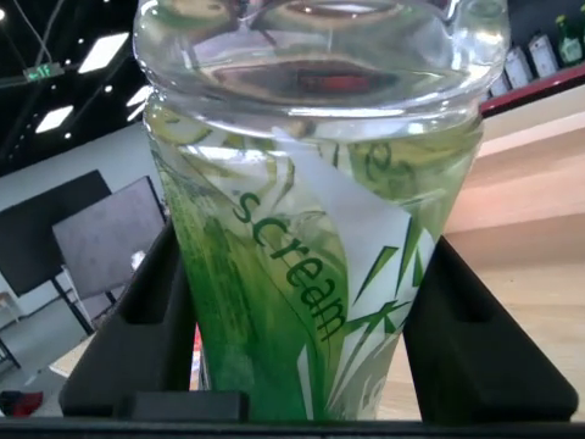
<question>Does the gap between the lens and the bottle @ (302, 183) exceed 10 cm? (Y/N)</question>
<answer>N</answer>
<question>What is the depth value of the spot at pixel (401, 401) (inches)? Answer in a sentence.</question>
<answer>From the viewpoint of this photo, the spot at pixel (401, 401) is 17.2 in away.</answer>
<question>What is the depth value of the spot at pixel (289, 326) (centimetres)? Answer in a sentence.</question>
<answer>In camera coordinates, the spot at pixel (289, 326) has a depth of 8.4 cm.</answer>
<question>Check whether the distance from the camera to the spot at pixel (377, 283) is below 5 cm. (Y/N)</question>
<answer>N</answer>
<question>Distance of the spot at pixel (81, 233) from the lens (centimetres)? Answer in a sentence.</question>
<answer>The z-distance from the camera to the spot at pixel (81, 233) is 135.7 cm.</answer>
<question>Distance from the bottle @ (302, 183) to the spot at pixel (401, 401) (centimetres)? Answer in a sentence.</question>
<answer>In the real scene, the spot at pixel (401, 401) and the bottle @ (302, 183) are separated by 43.4 cm, point to point.</answer>
